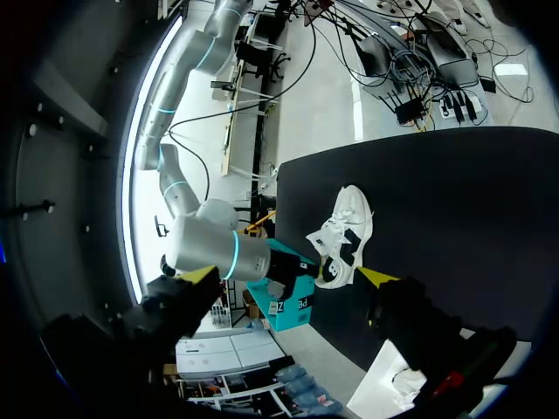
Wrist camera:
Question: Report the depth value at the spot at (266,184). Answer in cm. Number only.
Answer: 313

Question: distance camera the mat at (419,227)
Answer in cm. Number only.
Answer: 32

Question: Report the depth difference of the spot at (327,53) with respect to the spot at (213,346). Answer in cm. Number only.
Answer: -68

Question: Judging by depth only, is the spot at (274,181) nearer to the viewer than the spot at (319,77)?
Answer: Nope

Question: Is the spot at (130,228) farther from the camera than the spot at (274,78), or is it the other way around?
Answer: spot at (274,78)

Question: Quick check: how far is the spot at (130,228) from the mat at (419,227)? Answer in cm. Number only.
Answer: 367

